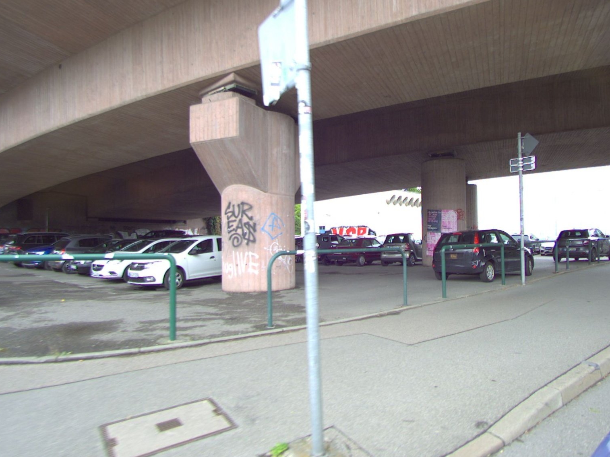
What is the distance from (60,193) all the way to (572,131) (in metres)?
41.2

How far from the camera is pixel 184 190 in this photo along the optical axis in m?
26.4

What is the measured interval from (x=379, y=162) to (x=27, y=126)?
1472 cm

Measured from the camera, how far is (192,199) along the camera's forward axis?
3020cm

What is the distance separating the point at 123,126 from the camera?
12.7 metres

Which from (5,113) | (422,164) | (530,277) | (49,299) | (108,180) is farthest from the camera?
(108,180)

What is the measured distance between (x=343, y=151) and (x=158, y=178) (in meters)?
15.0

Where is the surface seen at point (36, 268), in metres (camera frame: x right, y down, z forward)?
(-12.56, 1.78, 18.95)

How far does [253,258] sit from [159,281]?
10.3 ft

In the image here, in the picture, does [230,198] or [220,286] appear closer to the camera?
[230,198]

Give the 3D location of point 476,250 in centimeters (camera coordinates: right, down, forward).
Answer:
(461, 56, 1067)

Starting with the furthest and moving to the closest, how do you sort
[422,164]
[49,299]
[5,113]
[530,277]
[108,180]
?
[108,180] > [422,164] > [5,113] > [530,277] > [49,299]

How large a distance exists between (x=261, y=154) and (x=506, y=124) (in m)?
11.9

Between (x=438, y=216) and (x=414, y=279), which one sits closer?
(x=414, y=279)

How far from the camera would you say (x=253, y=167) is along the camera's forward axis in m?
9.66

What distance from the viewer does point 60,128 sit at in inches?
505

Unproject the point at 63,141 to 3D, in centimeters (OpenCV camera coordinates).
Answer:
(-849, -294, 1418)

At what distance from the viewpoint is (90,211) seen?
39.5m

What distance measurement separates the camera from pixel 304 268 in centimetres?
1885

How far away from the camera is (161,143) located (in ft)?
47.8

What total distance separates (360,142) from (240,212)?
424 inches

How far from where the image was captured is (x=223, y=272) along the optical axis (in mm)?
10589

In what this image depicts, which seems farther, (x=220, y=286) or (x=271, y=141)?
(x=220, y=286)
